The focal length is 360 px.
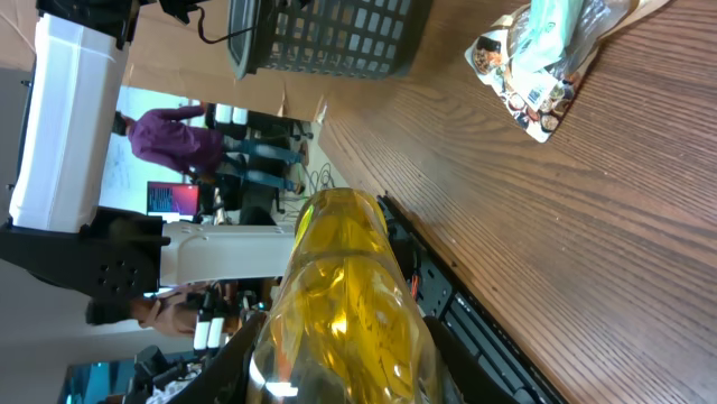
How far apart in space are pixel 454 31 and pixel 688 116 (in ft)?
1.085

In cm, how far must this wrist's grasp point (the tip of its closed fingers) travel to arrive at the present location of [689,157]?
32.2

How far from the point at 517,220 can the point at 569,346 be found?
137mm

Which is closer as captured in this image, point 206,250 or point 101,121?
point 101,121

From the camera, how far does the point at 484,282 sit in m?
0.450

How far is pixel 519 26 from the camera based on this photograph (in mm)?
398

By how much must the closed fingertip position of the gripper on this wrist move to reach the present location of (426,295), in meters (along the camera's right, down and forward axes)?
(0.100, 0.099, 0.417)

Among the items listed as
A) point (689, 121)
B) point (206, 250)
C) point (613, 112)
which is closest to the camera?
point (689, 121)

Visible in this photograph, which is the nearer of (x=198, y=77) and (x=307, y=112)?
(x=198, y=77)

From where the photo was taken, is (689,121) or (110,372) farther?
(110,372)

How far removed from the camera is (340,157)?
87.0cm

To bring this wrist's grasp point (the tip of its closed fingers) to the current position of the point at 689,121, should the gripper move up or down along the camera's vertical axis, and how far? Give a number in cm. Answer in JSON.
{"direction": "up", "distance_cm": 9.6}

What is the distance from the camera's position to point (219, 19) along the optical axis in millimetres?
746

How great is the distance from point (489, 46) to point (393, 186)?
0.959 ft

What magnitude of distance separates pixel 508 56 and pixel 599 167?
16.3cm

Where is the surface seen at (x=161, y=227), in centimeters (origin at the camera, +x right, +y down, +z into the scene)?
(-21.0, 2.9, 39.3)

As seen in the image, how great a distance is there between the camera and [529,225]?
1.307 feet

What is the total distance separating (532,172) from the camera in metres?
0.398

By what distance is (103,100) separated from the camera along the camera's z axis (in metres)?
0.317

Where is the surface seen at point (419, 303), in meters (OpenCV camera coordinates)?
(0.093, 0.148, 0.523)

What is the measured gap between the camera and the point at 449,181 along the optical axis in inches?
20.46

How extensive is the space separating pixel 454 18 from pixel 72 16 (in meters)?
0.462

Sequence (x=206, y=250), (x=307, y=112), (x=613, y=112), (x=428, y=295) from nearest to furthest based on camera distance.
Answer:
(x=613, y=112), (x=206, y=250), (x=428, y=295), (x=307, y=112)

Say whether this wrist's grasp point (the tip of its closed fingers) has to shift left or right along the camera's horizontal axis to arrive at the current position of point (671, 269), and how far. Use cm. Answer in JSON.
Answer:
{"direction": "right", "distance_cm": 24.8}

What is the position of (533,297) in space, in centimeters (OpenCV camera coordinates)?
(19.1, 10.4, 38.7)

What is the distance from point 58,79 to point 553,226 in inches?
18.59

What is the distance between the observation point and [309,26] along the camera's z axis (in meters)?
0.513
